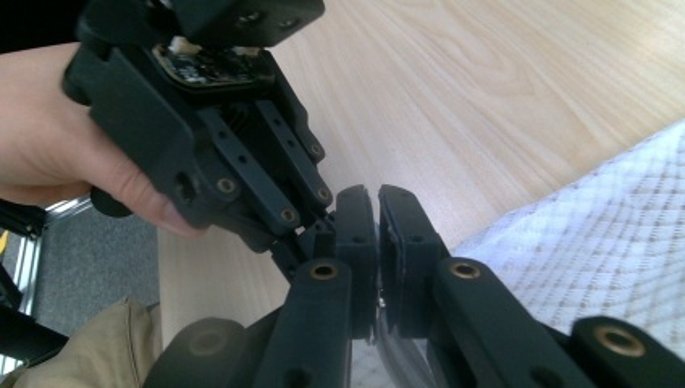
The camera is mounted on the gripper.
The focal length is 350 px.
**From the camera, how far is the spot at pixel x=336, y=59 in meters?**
0.280

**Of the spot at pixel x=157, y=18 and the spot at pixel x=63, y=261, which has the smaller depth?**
spot at pixel x=157, y=18

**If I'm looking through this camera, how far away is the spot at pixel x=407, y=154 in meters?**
0.213

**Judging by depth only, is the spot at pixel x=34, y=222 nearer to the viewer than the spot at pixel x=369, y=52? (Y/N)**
N

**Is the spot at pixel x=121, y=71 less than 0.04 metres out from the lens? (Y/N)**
N

